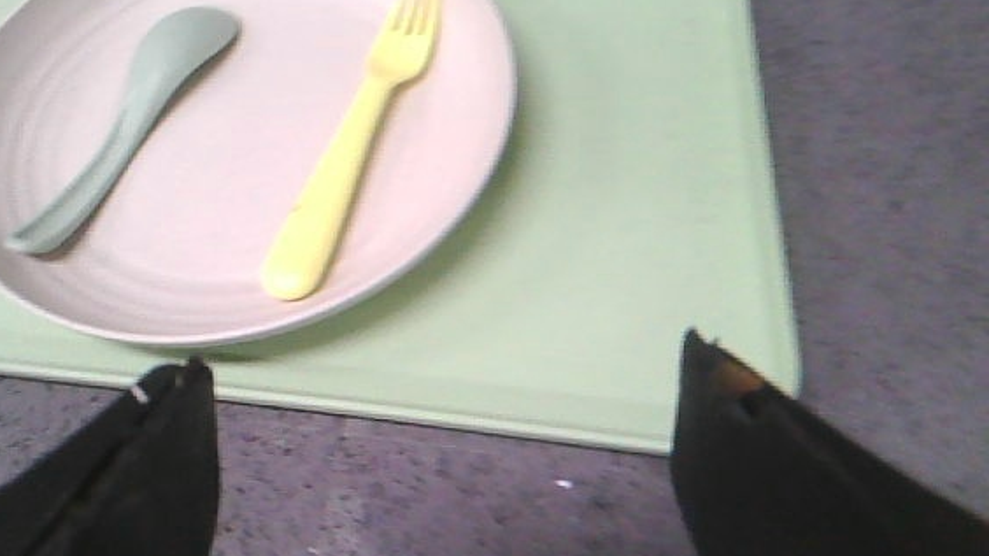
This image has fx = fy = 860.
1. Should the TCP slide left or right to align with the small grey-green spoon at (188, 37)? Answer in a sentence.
The small grey-green spoon is positioned to the gripper's left.
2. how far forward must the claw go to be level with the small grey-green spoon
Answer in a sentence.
Ignoring sideways offset, the small grey-green spoon is ahead of the fingertips along the gripper's pointing direction by 279 mm.
